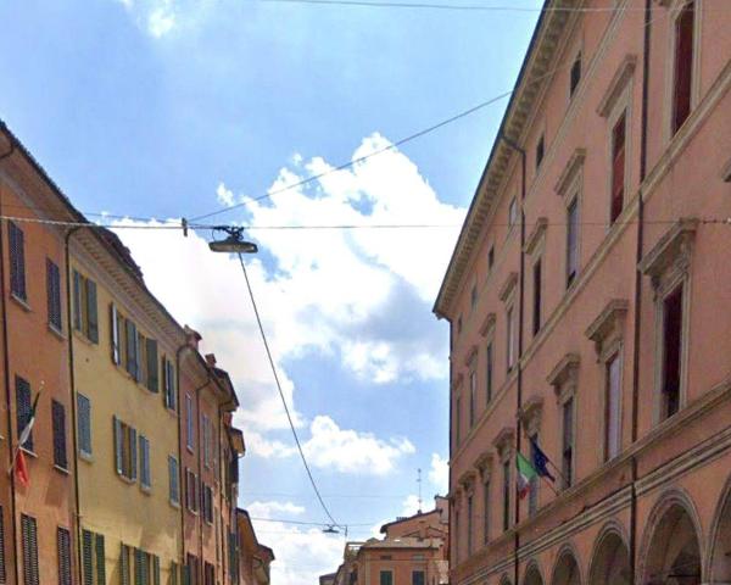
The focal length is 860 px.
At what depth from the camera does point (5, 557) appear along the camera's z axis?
45.9 ft

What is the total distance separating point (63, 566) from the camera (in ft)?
54.4

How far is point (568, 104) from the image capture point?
16.6m

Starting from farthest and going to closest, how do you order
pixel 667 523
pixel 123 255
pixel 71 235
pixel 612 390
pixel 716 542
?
pixel 123 255 > pixel 71 235 > pixel 612 390 > pixel 667 523 > pixel 716 542

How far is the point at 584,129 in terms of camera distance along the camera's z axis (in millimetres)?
15508

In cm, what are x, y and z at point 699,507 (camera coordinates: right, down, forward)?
(393, 253, 1009)

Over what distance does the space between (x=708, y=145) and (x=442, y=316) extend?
23.6 meters

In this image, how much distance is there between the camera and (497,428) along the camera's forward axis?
22.9 m

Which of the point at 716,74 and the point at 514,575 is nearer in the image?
the point at 716,74

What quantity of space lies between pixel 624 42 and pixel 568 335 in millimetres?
5465

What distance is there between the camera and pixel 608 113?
14258 mm

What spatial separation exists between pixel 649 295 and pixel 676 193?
1573 mm

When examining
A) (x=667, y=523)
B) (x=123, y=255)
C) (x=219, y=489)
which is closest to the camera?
(x=667, y=523)

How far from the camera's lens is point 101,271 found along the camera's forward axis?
776 inches

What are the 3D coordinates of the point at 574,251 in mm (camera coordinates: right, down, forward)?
(3955, -772, 16266)

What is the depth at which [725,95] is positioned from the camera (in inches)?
379

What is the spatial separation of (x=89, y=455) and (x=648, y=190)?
1273cm

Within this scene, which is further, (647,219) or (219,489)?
(219,489)

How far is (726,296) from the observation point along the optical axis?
31.2 feet

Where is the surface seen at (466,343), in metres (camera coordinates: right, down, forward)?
(3.41, 1.72, 29.16)

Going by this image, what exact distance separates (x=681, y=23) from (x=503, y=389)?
12.4m

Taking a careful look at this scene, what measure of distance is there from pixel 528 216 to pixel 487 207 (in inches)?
191
